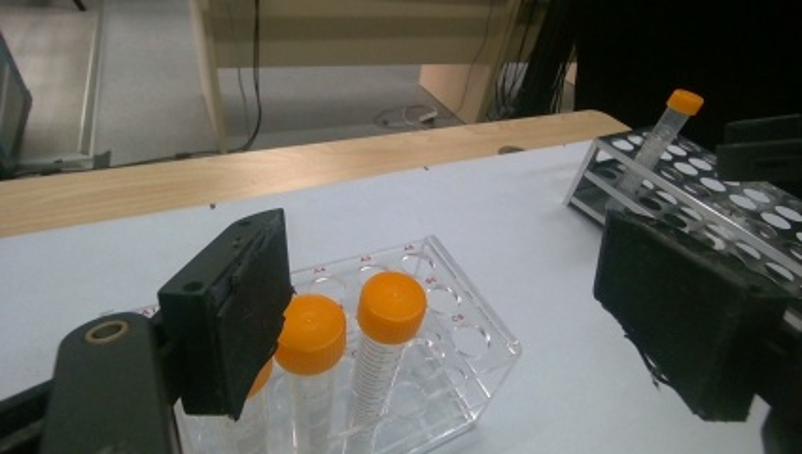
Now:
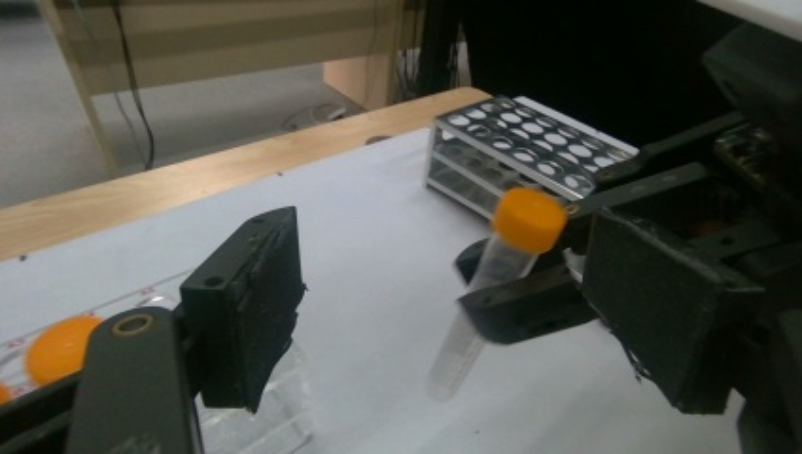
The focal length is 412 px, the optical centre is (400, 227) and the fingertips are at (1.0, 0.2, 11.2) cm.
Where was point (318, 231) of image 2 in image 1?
[463, 230]
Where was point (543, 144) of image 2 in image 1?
[712, 182]
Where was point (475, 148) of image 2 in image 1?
[636, 174]
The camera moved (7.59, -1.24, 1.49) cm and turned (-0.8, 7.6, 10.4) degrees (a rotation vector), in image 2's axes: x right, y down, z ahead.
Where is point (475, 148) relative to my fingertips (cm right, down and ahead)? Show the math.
Match in image 1: (636, 174)
Lens distortion: small
Corrected for the turn = (636, 174) rotated by (0.8, -7.6, -10.4) degrees = (556, 137)
Disparity in x = 556 - 475 = 81 px
Pixels from centre = 556 - 400 = 156 px
Depth = (focal length * move right - pixels from centre * move ahead) / disparity = (412 * 7.59 - 156 * 1.49) / 81 = (3127.08 - 232.44) / 81 = 2894.64 / 81 = 35.7 cm
Right of the camera = (x - centre x) * depth / focal length = (475 - 400) * 35.7 / 412 = 6.5 cm
Down from the camera = (y - centre y) * depth / focal length = (148 - 227) * 35.7 / 412 = -6.8 cm
Offset = (right, down, depth) - fingertips = (6.5, -6.8, 35.7) - (1.0, 0.2, 11.2) = (5.5, -7.0, 24.5) cm
Between the fingers? no
